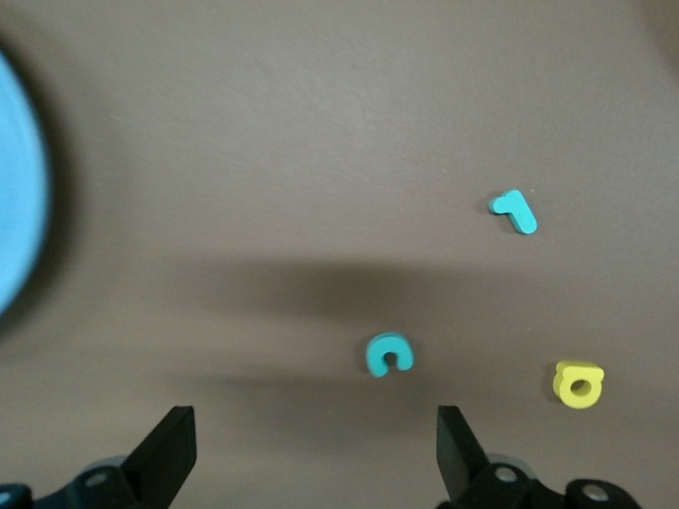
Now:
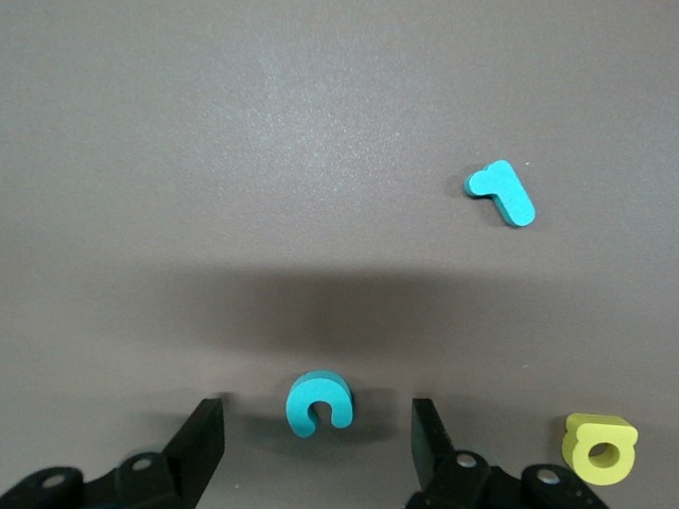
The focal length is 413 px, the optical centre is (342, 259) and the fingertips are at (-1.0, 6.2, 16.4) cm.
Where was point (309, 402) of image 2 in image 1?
[383, 353]
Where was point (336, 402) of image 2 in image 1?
[401, 353]
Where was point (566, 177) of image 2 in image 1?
[559, 200]
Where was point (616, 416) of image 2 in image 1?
[590, 361]
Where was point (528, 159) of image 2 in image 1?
[533, 187]
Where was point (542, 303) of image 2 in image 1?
[541, 286]
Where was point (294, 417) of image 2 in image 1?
[372, 363]
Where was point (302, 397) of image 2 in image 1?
[378, 349]
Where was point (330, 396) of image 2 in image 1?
[397, 349]
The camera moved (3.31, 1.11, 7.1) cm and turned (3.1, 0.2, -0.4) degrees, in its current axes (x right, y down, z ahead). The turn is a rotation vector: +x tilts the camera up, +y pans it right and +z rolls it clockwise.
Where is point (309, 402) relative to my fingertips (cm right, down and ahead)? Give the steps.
Same point in image 1: (383, 353)
Lens distortion: small
Without the rotation = (383, 353) rotated by (-3.1, -0.2, 0.4) degrees = (381, 377)
Disparity in x = 381 − 309 = 72 px
Pixels from centre = 381 − 342 = 39 px
Depth = (focal length × move right − pixels from centre × move ahead) ÷ disparity = (413 × 3.31 − 39 × 7.1) ÷ 72 = (1367.03 − 276.9) ÷ 72 = 1090.13 ÷ 72 = 15.1 cm
Right of the camera = (x − centre x) × depth ÷ focal length = (309 − 342) × 15.1 ÷ 413 = -1.2 cm
Down from the camera = (y − centre y) × depth ÷ focal length = (402 − 259) × 15.1 ÷ 413 = 5.2 cm
From the fingertips = (right, down, depth) − fingertips = (-1.2, 5.2, 15.1) − (-1.0, 6.2, 16.4) = (-0.2, -1.0, -1.3) cm
Would the fingertips close on that exact spot? maybe
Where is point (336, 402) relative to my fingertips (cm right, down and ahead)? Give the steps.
Same point in image 1: (401, 353)
Lens distortion: small
Without the rotation = (401, 353) rotated by (-3.1, -0.2, 0.4) degrees = (400, 377)
Disparity in x = 400 − 336 = 64 px
Pixels from centre = 400 − 342 = 58 px
Depth = (focal length × move right − pixels from centre × move ahead) ÷ disparity = (413 × 3.31 − 58 × 7.1) ÷ 64 = (1367.03 − 411.8) ÷ 64 = 955.23 ÷ 64 = 14.9 cm
Right of the camera = (x − centre x) × depth ÷ focal length = (336 − 342) × 14.9 ÷ 413 = -0.2 cm
Down from the camera = (y − centre y) × depth ÷ focal length = (402 − 259) × 14.9 ÷ 413 = 5.2 cm
From the fingertips = (right, down, depth) − fingertips = (-0.2, 5.2, 14.9) − (-1.0, 6.2, 16.4) = (0.8, -1.0, -1.5) cm
Would the fingertips close on that exact spot? maybe
